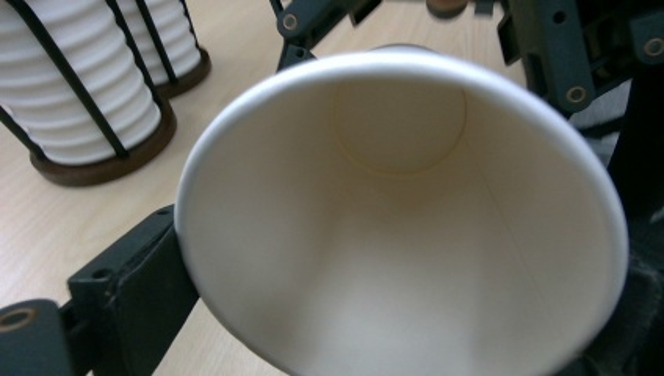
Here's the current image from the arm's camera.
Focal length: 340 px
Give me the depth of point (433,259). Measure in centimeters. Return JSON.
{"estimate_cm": 8.9}

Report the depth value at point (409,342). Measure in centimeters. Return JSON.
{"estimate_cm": 8.3}

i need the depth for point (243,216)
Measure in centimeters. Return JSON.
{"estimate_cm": 7.8}

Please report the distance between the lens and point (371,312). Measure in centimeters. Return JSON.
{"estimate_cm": 8.8}

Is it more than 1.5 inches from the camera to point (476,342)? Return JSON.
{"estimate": true}

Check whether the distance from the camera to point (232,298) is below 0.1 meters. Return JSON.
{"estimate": true}

